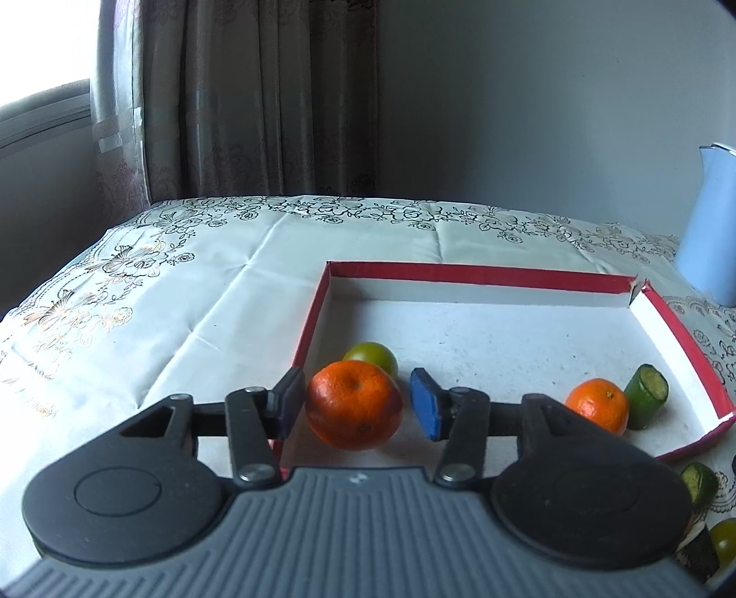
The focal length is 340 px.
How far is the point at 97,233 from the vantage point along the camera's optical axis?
58.6cm

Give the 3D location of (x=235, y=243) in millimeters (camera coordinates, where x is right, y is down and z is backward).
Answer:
(-144, -55, -382)

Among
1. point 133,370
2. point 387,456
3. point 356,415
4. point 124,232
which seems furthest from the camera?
point 124,232

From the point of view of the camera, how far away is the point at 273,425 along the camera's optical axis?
98mm

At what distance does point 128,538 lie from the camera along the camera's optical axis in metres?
0.035

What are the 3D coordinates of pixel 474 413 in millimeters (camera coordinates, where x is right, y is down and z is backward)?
(32, 33, -85)

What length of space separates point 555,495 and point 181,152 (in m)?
0.721

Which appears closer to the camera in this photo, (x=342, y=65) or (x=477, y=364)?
(x=477, y=364)

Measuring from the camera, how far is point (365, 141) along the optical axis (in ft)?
3.754

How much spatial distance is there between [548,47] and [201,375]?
44.37 inches

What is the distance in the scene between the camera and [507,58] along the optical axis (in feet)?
2.575

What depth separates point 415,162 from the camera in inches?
43.98

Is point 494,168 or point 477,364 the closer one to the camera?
point 477,364

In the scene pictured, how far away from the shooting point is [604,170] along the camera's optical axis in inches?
30.22

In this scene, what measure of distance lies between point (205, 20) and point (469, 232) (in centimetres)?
61.0

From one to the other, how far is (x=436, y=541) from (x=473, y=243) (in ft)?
1.246

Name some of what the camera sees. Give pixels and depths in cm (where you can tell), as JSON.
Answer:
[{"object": "red tray", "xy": [483, 274], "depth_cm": 27.7}, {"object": "green citrus", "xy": [371, 358]}, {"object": "large mandarin", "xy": [353, 404], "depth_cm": 13.2}, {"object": "smaller mandarin", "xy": [598, 406], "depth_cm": 14.7}]

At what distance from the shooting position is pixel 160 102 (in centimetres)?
48.3
